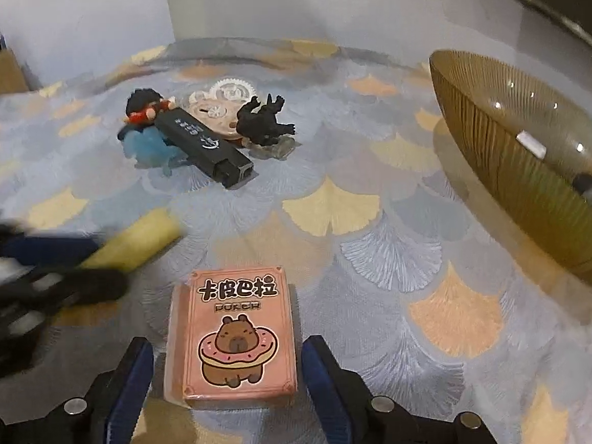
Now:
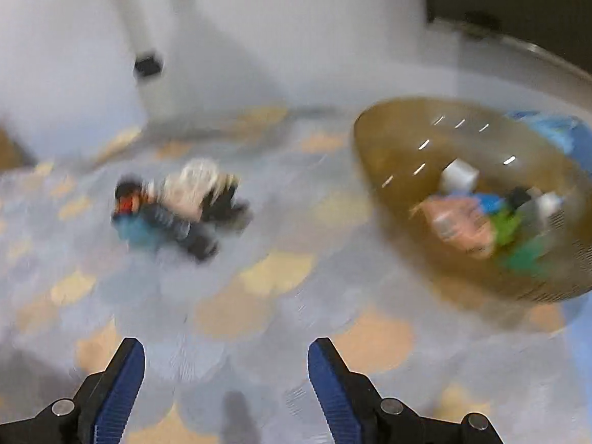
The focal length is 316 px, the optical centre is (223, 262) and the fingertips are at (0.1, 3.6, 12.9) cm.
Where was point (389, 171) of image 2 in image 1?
[468, 118]
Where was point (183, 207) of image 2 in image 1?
[210, 124]
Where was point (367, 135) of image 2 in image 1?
[443, 75]
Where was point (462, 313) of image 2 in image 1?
[544, 295]
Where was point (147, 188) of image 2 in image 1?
[167, 99]
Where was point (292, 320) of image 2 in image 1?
[355, 274]
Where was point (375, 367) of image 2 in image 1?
[461, 350]
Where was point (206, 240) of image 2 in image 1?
[240, 160]
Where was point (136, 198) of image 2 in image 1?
[152, 108]
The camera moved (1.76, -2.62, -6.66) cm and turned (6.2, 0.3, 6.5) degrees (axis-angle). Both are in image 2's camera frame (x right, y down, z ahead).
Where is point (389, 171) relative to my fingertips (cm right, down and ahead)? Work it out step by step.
In image 1: (468, 118)
Lens distortion: too large to triangulate
Depth by eye ≈ 26.2 cm
Right of the camera ≈ 15.7 cm
Down from the camera ≈ -8.6 cm
From the fingertips = (right, down, depth) − fingertips = (15.7, -8.6, 26.2) − (0.1, 3.6, 12.9) = (15.6, -12.2, 13.3) cm
If I closed now, would that point be between the fingertips? no
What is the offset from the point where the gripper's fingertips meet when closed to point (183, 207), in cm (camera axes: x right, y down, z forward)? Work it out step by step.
In image 1: (210, 124)
Lens distortion: too large to triangulate
Depth by eye ≈ 28.9 cm
Right of the camera = (x − centre x) × depth ÷ focal length = (183 − 223) × 28.9 ÷ 316 = -3.7 cm
Down from the camera = (y − centre y) × depth ÷ focal length = (207 − 262) × 28.9 ÷ 316 = -5.0 cm
From the fingertips = (right, down, depth) − fingertips = (-3.7, -5.0, 28.9) − (0.1, 3.6, 12.9) = (-3.8, -8.6, 16.0) cm
If I closed now, would that point be between the fingertips? no
